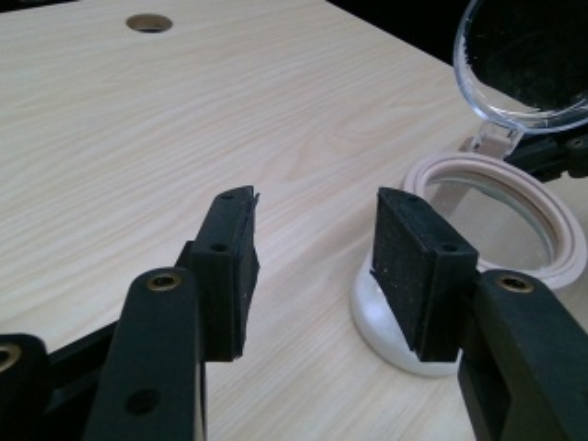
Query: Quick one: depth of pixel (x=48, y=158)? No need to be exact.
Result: Its depth is about 11 in.
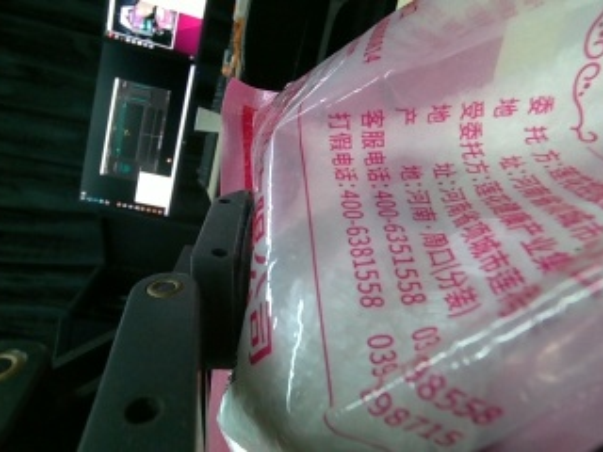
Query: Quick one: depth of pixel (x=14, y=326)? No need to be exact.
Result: Its depth is about 77 in.
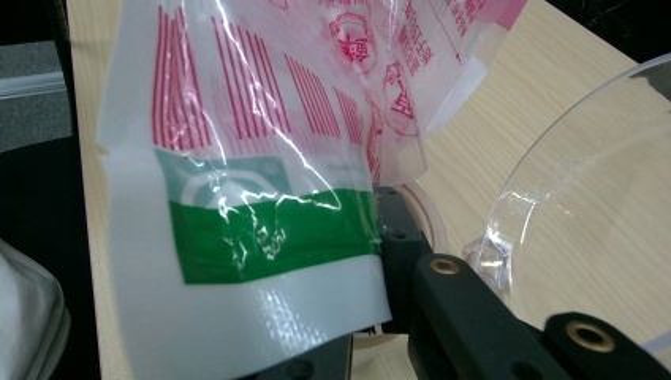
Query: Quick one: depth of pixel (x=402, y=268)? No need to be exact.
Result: Its depth is about 3 in.
